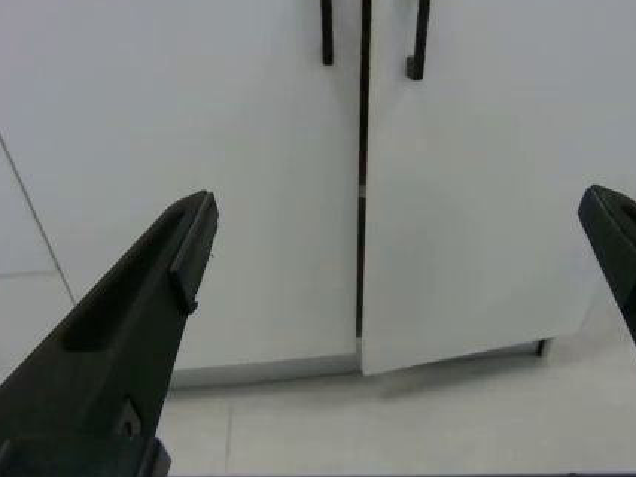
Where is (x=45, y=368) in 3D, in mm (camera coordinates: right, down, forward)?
(-42, 20, 81)

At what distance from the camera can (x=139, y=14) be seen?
0.506 meters

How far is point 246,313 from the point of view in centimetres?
74.6

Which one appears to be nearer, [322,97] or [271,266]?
[322,97]

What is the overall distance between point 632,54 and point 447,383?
23.74 inches

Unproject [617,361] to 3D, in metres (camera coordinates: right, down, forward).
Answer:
(0.578, 0.238, 0.892)

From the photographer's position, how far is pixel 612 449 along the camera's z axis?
2.510 feet

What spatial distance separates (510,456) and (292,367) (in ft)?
1.290

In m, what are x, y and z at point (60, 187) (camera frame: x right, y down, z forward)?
(-0.301, -0.061, 0.612)

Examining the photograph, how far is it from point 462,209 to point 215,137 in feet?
1.083

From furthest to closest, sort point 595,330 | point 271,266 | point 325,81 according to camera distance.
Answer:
1. point 595,330
2. point 271,266
3. point 325,81

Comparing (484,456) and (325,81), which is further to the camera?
(484,456)

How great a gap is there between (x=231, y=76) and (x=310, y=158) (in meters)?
0.130

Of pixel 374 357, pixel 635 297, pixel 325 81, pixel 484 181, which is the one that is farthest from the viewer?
pixel 374 357

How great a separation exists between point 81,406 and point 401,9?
51.6cm

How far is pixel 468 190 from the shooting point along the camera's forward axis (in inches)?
24.91

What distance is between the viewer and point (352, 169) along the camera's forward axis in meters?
0.616

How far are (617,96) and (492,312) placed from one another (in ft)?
1.210

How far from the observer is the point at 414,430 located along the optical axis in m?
0.813

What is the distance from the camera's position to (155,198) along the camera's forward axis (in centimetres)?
62.6

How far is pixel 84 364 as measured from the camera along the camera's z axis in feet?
0.269

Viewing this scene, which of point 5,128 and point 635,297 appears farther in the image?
point 5,128

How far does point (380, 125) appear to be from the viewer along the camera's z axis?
1.893 ft
